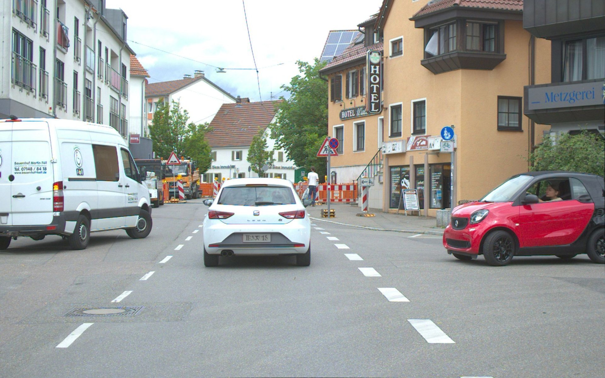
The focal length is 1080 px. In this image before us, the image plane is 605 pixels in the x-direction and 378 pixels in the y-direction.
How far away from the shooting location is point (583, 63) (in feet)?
109

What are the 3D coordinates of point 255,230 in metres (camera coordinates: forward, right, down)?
(16.42, -0.69, 0.68)

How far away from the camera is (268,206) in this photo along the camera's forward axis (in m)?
16.5

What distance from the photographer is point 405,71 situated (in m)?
44.4

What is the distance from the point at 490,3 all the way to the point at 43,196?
75.2 ft

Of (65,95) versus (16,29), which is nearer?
(16,29)

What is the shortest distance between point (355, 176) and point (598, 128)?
25.6 m

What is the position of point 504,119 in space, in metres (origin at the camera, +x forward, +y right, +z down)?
(39.78, 7.51, -2.41)

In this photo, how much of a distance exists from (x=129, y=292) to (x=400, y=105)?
3181 centimetres

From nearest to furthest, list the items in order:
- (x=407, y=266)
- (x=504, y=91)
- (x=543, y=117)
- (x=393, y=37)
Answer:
1. (x=407, y=266)
2. (x=543, y=117)
3. (x=504, y=91)
4. (x=393, y=37)

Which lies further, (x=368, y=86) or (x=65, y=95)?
(x=368, y=86)

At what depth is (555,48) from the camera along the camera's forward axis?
40.4 meters

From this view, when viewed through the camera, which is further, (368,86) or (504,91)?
(368,86)

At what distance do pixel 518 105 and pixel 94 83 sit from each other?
2682 centimetres

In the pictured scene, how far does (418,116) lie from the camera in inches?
1699

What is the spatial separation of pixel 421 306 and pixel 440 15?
29.4 metres

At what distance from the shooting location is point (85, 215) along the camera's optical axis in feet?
70.2

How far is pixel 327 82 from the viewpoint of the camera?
68.9m

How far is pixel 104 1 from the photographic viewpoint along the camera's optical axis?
210 feet

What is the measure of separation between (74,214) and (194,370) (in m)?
13.0

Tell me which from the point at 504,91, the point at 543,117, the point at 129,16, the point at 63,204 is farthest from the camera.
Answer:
the point at 129,16

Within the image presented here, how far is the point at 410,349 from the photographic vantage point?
946cm

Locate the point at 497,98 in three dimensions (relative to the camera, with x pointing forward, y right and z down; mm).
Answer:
(39710, 7231, -3180)
